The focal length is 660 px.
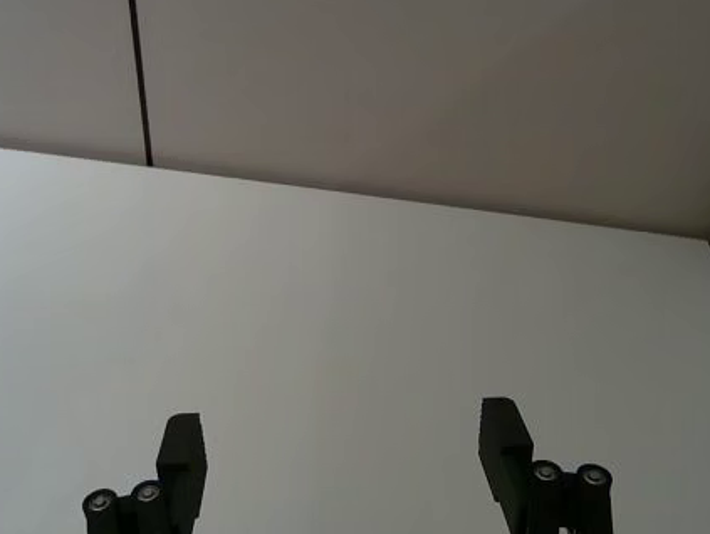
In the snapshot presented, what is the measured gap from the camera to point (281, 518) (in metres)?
0.320

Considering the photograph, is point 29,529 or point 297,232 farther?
point 297,232

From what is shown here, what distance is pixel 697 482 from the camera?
0.365 metres

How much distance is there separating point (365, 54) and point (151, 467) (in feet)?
0.890

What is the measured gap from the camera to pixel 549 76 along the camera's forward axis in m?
0.416

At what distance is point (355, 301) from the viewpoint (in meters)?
0.418

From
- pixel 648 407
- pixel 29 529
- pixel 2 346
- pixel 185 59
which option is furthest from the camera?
pixel 185 59

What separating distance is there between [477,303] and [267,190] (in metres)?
0.168

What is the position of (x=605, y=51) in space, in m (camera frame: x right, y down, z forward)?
(0.150, -0.130, 0.402)

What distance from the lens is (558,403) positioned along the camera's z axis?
0.387m

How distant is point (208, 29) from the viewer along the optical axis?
1.333 feet

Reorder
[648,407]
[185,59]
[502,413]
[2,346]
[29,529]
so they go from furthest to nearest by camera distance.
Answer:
[185,59] > [648,407] > [2,346] > [29,529] > [502,413]

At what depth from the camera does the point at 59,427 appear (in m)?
0.335

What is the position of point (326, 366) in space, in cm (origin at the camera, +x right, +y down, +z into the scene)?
(-1.7, 5.8, 38.2)

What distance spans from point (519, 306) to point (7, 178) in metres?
0.361

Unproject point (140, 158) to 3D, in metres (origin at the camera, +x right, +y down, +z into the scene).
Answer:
(-0.160, -0.080, 0.483)

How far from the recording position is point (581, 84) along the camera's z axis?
0.419 m

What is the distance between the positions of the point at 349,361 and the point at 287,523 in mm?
101

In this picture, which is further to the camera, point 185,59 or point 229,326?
point 185,59

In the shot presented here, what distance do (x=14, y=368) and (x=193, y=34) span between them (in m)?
0.227

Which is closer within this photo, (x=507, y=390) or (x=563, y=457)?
(x=563, y=457)

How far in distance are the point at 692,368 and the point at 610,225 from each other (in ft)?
0.413

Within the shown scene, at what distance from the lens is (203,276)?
0.415m
